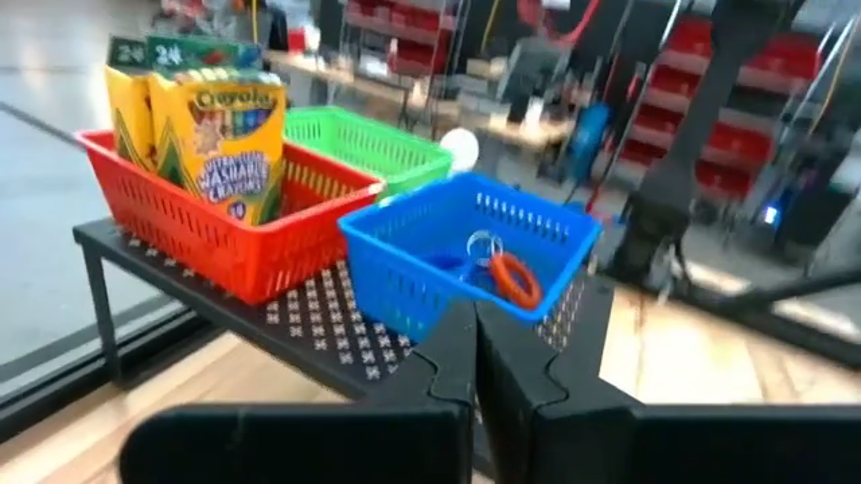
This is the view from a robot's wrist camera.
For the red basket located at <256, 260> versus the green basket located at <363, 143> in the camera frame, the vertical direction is down.
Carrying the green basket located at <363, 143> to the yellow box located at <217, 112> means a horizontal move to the left in the frame.
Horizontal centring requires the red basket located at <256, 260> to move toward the right.
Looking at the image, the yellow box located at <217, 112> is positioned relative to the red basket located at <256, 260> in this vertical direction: up.
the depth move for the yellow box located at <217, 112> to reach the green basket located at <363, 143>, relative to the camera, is farther
